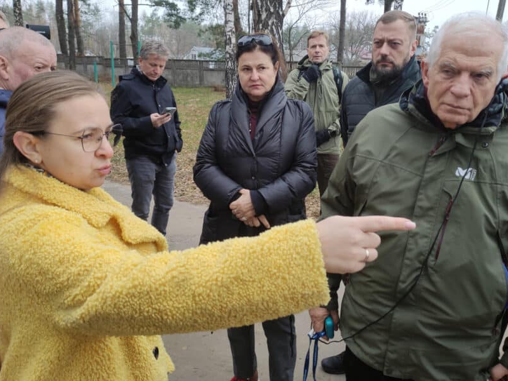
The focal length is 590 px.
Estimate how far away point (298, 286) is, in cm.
92.9
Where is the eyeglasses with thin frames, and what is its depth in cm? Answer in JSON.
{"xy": [94, 137], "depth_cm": 112.5}
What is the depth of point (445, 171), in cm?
136.0
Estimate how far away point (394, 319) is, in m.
1.399
